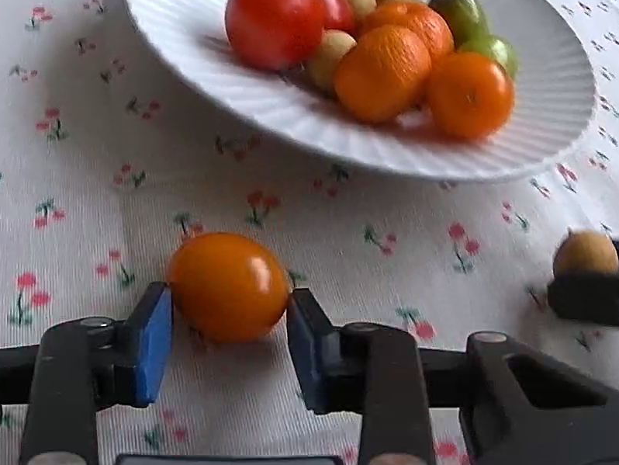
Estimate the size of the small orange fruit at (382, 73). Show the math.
Actual span ~ 3.0 cm
Endpoints: (353, 48), (417, 102)
Span in the image = sqrt((417 - 353)**2 + (102 - 48)**2) = 84 px
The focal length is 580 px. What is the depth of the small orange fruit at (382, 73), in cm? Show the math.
Depth = focal length * actual span / span in the image = 580 * 3.0 / 84 = 20.7 cm
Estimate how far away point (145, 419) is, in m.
0.150
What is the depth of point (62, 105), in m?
0.232
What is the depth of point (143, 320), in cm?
11.9
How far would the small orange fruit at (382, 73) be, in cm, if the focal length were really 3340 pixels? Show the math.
Depth = focal length * actual span / span in the image = 3340 * 3.0 / 84 = 119.3 cm
